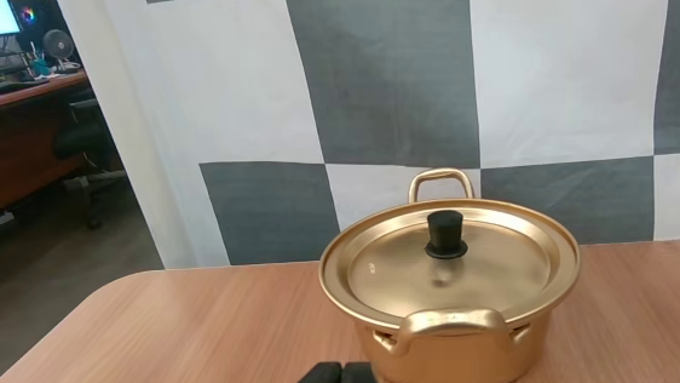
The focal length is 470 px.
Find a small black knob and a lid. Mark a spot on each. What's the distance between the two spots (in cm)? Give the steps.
Small black knob: pixel (444, 223), depth ≈ 29.5 cm
Lid: pixel (468, 251), depth ≈ 31.5 cm
Offset in the image plane ≈ 2.5 cm
Depth offset = 31.5 - 29.5 = 2.0 cm
Distance = √(offset in the image plane² + depth offset²) = √(2.5² + 2.0²) = 3.2 cm
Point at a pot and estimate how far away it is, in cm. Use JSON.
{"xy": [450, 286], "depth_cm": 28.0}
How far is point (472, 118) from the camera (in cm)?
43.5
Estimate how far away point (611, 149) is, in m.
0.429
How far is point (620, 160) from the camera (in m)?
0.431
